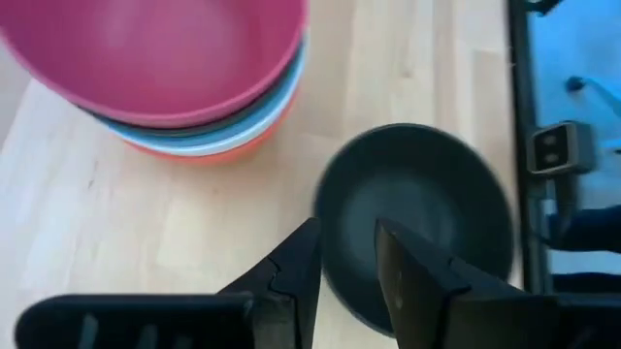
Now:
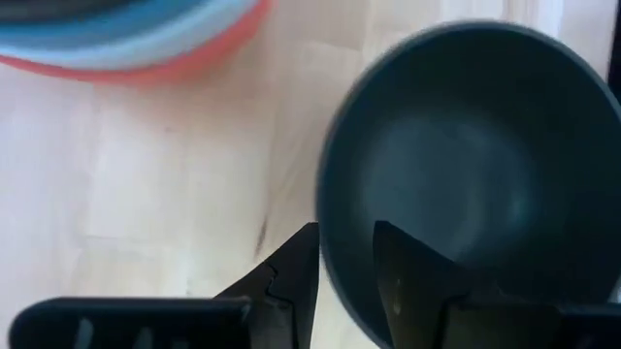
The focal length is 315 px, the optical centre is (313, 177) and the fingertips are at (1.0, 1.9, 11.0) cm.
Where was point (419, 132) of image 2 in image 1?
[378, 191]
